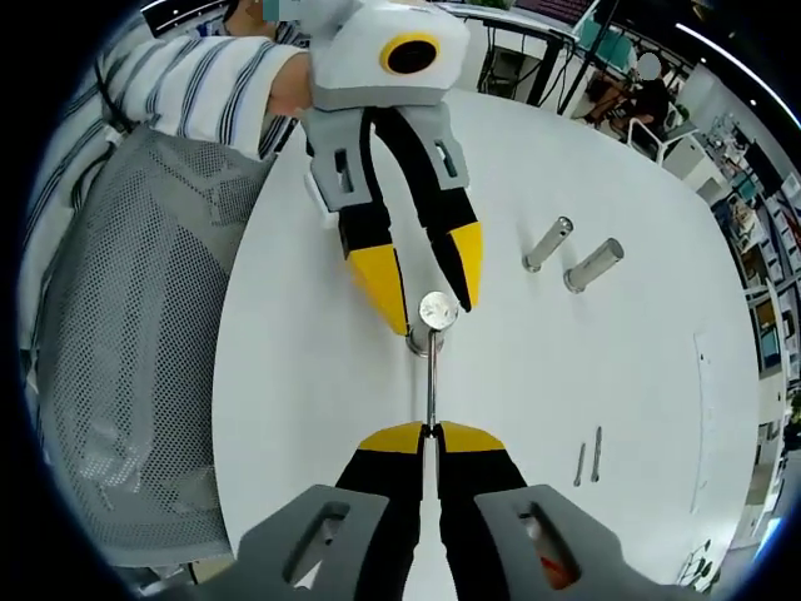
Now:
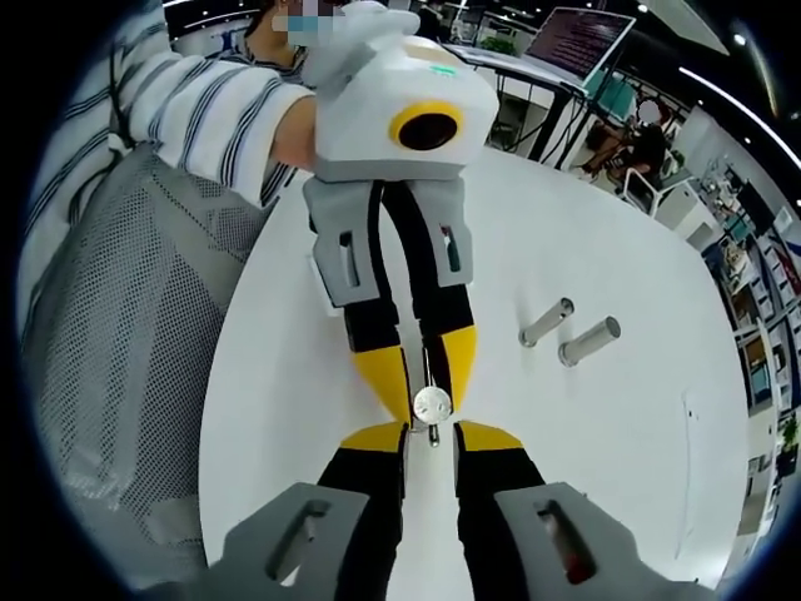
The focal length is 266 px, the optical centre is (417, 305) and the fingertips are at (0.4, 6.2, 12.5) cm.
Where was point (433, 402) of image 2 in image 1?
[440, 308]
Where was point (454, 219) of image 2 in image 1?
[444, 135]
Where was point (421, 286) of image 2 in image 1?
[423, 194]
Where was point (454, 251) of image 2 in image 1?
[450, 161]
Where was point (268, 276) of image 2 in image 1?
[271, 225]
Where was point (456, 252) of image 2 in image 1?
[451, 162]
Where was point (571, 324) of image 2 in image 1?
[574, 250]
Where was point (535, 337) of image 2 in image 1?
[538, 261]
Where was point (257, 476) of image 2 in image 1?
[272, 438]
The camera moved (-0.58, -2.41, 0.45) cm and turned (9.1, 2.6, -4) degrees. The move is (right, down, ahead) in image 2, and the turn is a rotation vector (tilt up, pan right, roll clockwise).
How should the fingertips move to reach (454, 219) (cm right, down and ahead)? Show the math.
Match in image 1: (444, 135)
Lens distortion: too large to triangulate
Estimated depth ≈ 13.3 cm
Right of the camera ≈ 2.0 cm
Down from the camera ≈ -4.5 cm
Offset = (right, down, depth) - fingertips = (2.0, -4.5, 13.3) - (0.4, 6.2, 12.5) = (1.6, -10.7, 0.8) cm
Is that point where the fingertips would close? no
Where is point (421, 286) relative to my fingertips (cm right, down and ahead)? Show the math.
Match in image 1: (423, 194)
Lens distortion: too large to triangulate
Estimated depth ≈ 13.3 cm
Right of the camera = (x - centre x) * depth / focal length = (421 - 417) * 13.3 / 266 = 0.2 cm
Down from the camera = (y - centre y) * depth / focal length = (286 - 305) * 13.3 / 266 = -1.0 cm
Offset = (right, down, depth) - fingertips = (0.2, -1.0, 13.3) - (0.4, 6.2, 12.5) = (-0.2, -7.2, 0.8) cm
Is that point where the fingertips would close? no
